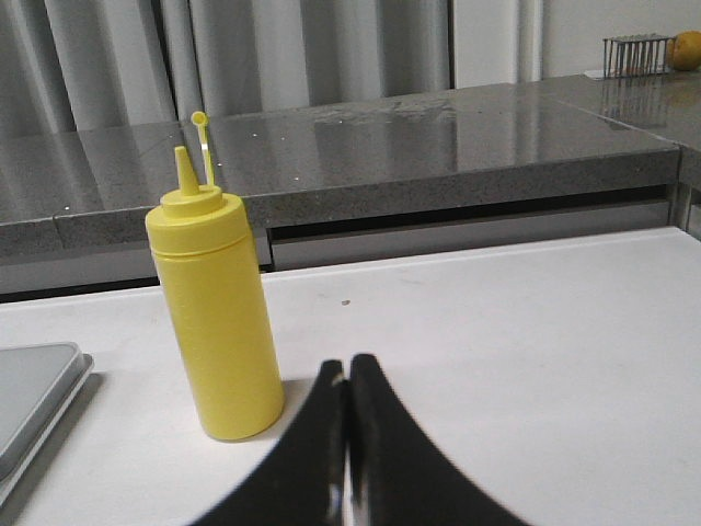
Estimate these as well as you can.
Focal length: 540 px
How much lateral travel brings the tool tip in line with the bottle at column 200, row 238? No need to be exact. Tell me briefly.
About 89 millimeters left, I think.
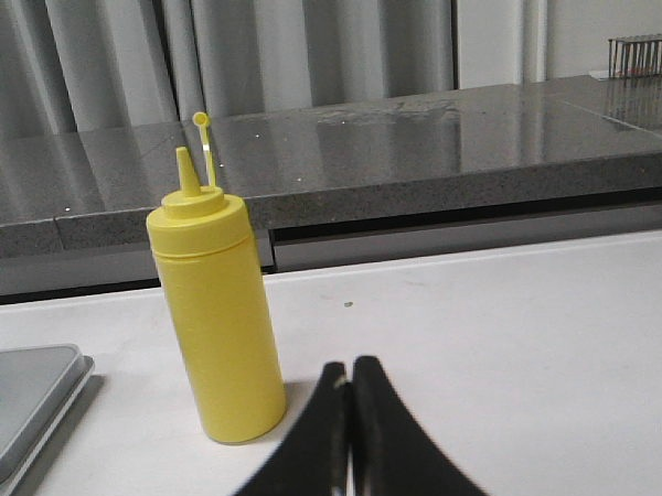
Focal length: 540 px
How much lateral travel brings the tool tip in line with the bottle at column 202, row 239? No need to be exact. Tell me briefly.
About 90 millimeters left, I think.
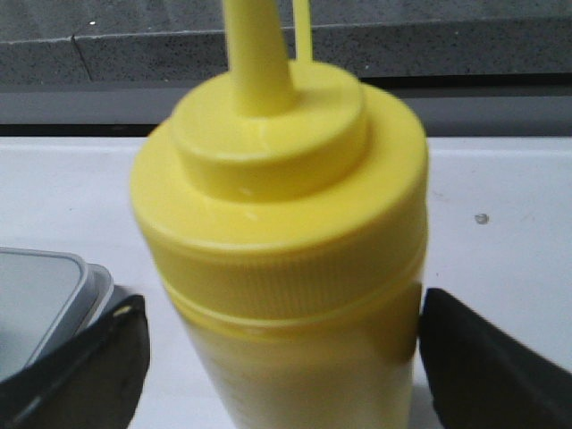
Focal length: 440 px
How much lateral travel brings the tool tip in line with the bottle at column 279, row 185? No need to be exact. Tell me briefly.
About 3 millimeters left, I think.
